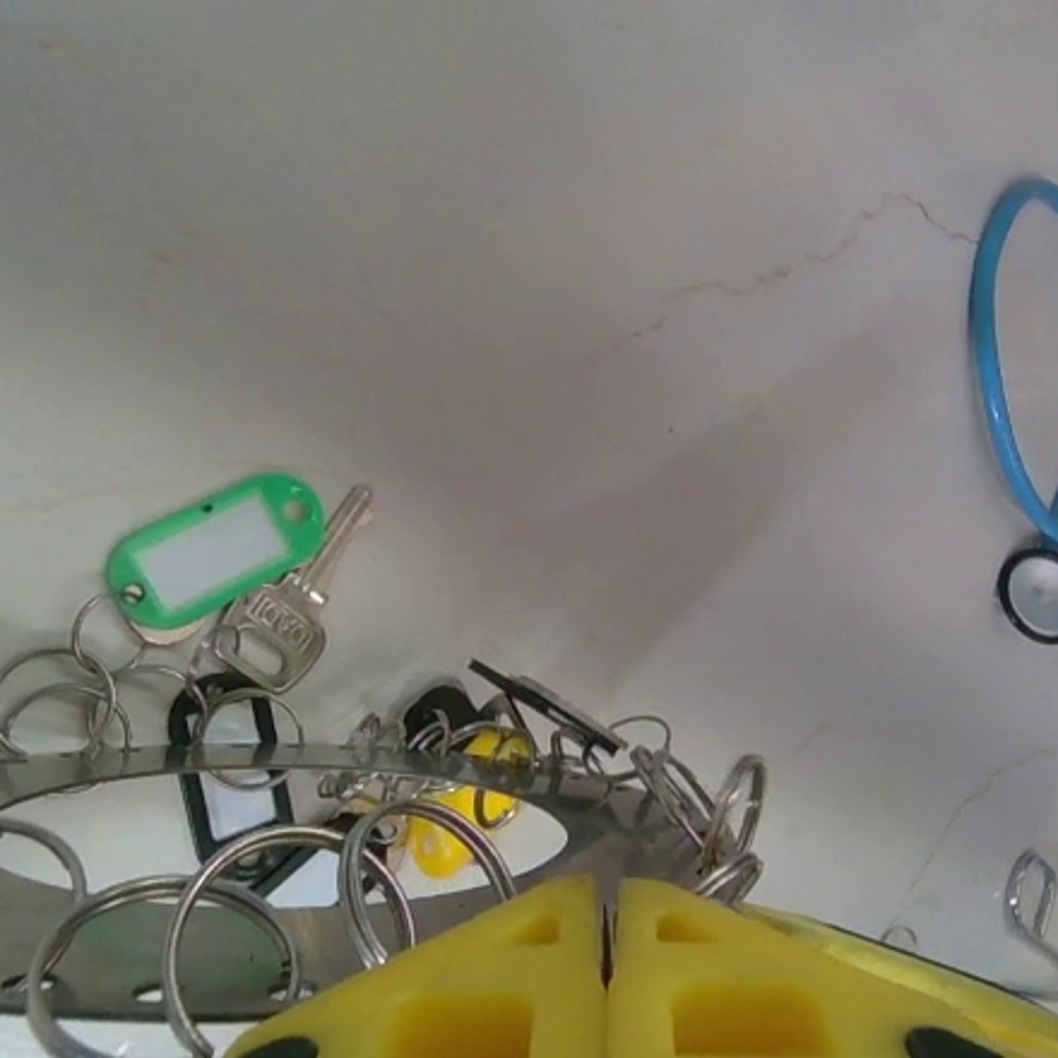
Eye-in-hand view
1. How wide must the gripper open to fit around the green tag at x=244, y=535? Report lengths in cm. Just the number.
2.2
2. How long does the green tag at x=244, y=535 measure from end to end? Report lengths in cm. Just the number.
4.8
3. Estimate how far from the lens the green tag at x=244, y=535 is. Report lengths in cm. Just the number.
21.0
